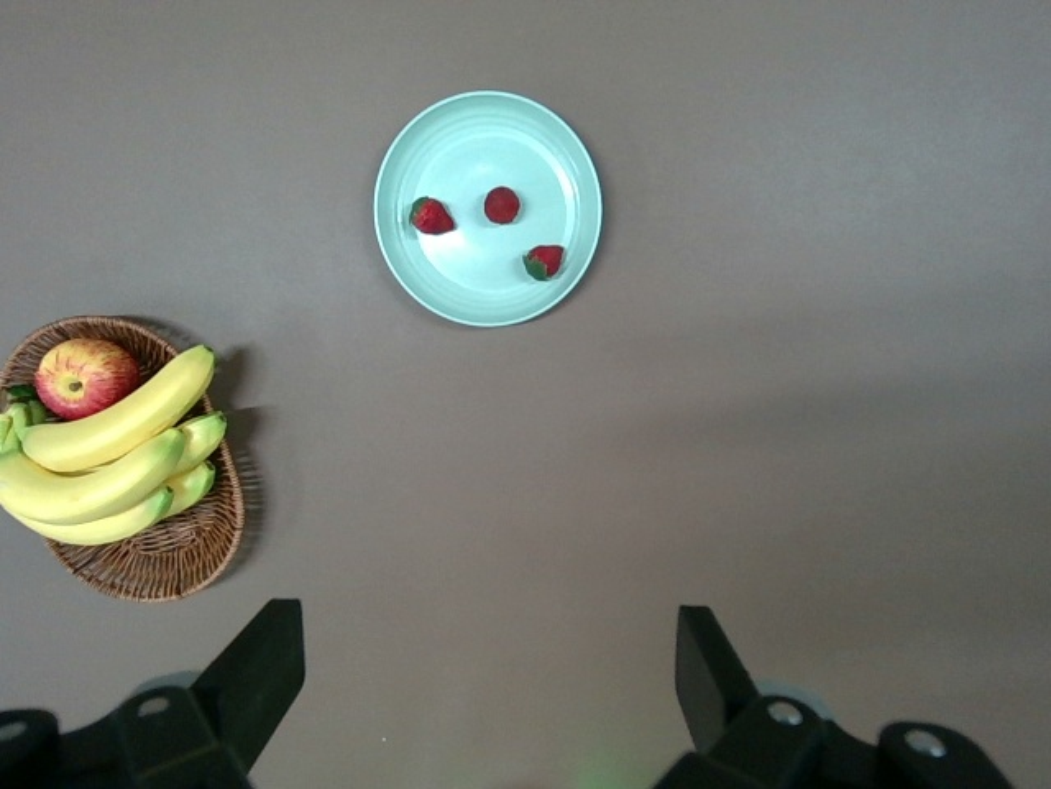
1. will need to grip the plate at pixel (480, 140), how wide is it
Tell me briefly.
Approximately 19.9 cm.
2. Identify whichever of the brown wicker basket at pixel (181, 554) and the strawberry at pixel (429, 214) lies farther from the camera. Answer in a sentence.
My answer is the brown wicker basket.
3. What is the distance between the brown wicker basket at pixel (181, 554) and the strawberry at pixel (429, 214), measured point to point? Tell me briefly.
~41.9 cm
